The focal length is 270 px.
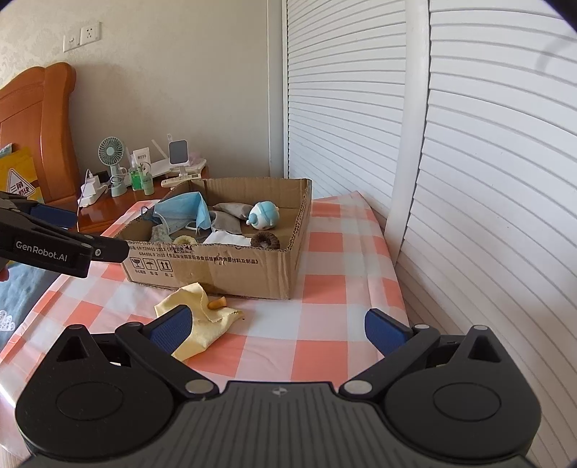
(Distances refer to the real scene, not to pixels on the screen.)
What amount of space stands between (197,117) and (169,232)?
739 mm

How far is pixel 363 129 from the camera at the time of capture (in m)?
0.54

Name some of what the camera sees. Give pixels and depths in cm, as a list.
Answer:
- yellow cloth (202, 313): 30.7 cm
- glossy pink-and-white checked tablecloth (325, 324): 29.9 cm

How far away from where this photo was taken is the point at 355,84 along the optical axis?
51.3cm

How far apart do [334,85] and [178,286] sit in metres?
0.61

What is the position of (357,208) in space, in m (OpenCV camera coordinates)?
(0.164, -0.082, 0.545)

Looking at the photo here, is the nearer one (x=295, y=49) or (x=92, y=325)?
(x=92, y=325)

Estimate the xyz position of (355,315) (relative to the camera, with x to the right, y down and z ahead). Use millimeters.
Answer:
(90, 81, 307)

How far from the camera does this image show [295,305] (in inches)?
12.94

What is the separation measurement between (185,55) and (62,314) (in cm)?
99.0

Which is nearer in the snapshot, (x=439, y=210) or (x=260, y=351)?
(x=260, y=351)

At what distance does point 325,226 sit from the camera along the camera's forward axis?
48.2 centimetres

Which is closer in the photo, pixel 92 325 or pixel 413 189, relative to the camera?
pixel 92 325

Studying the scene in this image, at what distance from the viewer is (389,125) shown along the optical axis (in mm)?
446

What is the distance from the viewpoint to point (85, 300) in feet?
1.11

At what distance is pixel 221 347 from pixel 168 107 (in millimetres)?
990

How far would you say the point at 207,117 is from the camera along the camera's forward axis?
978 millimetres

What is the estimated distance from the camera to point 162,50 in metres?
0.77
